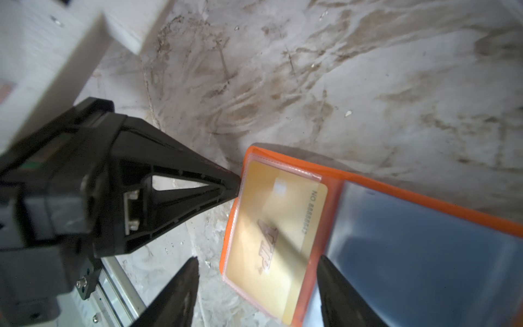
The physical width of the gold credit card comes out to 0.055 m.
Judging from the image, the gold credit card is about 0.086 m long.
The gold credit card has a depth from the camera of 0.115 m.
